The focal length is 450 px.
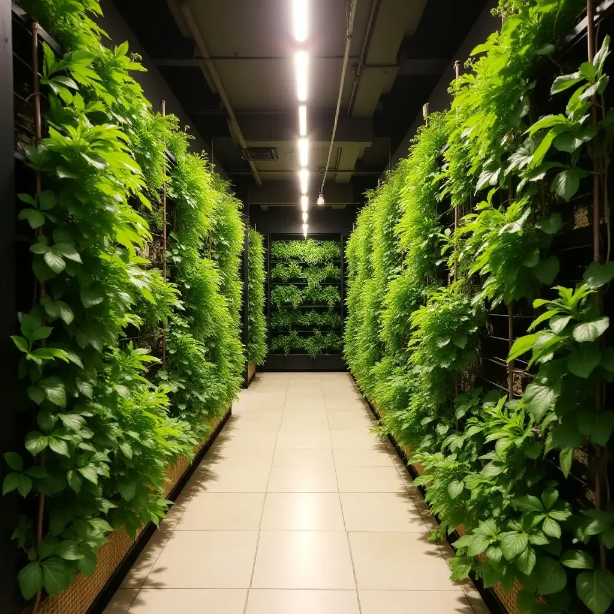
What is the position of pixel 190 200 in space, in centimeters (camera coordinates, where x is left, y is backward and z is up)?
(92, -357, 84)

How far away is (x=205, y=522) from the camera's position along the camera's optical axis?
304cm

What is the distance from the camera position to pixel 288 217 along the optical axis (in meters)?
10.3

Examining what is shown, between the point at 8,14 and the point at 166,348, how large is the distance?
89.8 inches

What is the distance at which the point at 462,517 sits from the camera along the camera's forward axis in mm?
2221

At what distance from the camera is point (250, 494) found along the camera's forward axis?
349cm

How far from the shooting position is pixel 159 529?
2955 millimetres

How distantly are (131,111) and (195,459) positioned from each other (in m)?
3.01

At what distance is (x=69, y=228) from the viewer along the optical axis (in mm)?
1672

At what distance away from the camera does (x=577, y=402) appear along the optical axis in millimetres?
1374

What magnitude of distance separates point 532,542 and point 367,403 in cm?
525

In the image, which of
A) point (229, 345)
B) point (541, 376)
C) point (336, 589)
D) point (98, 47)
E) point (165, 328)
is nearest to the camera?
point (541, 376)

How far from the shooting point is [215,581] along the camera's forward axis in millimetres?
2359

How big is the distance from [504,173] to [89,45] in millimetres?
1776

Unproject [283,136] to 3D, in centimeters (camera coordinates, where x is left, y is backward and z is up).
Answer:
(31, -604, 229)

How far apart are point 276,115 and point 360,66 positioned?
1.98 metres

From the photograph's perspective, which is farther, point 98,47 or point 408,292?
point 408,292

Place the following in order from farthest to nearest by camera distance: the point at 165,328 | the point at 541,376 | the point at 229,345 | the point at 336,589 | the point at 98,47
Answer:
1. the point at 229,345
2. the point at 165,328
3. the point at 336,589
4. the point at 98,47
5. the point at 541,376

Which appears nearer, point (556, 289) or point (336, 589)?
point (556, 289)

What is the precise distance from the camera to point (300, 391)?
7809 mm

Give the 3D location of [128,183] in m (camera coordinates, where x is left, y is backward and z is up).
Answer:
(0.76, -1.92, 0.53)

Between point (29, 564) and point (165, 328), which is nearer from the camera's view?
point (29, 564)

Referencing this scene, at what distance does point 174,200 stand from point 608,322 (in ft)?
10.4
